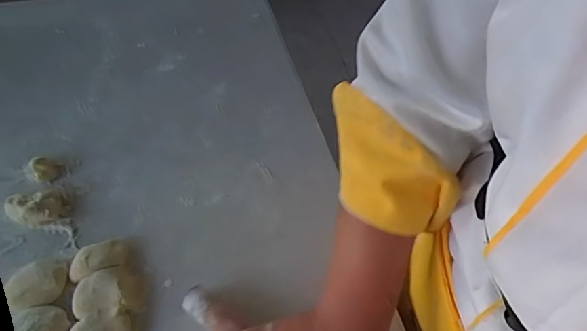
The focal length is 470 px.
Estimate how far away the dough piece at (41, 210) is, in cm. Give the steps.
Opposite edges: (5, 213), (70, 203)
Physical size ≈ 6.9 cm
Size in the image = √((70 - 5)² + (213 - 203)²) = 66 px
Depth = focal length × physical size / size in the image = 470 × 6.9 / 66 = 49.1 cm
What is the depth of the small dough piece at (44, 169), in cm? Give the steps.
Opposite edges: (29, 169), (60, 169)
Physical size ≈ 3.5 cm
Size in the image = 60 - 29 = 31 px
Depth = focal length × physical size / size in the image = 470 × 3.5 / 31 = 53.1 cm
